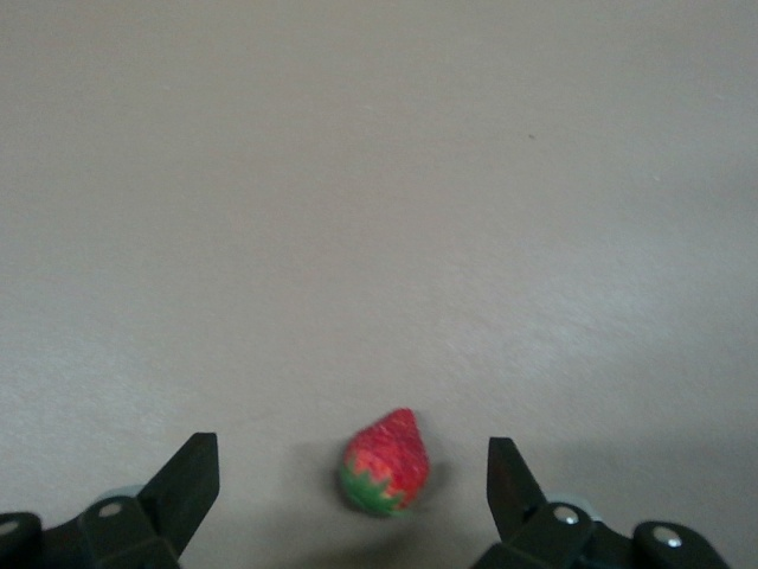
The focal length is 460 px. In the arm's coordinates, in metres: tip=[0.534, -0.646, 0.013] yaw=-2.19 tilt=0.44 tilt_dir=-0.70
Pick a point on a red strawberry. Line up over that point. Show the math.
Red strawberry: at (385, 462)
Where the gripper would land: (353, 463)
Gap right in the picture: about 0.011 m
Gap up in the picture: about 0.000 m
Picture right, in the arm's axes = (cos(yaw), sin(yaw)) = (cos(-2.19), sin(-2.19)) = (-0.580, -0.814)
Picture up, in the arm's axes = (-sin(yaw), cos(yaw)) = (0.814, -0.580)
Move = gap right * picture right + gap up * picture up = 0.011 * (-0.580, -0.814) + 0.000 * (0.814, -0.580) = (-0.006, -0.009) m
Target = tip + move = (0.534, -0.646) + (-0.006, -0.009) = (0.528, -0.655) m
Distance to move = sqrt((-0.006)^2 + (-0.009)^2) = 0.011 m
Lined up already (within 0.02 m)? 0.011 < 0.02, so yes
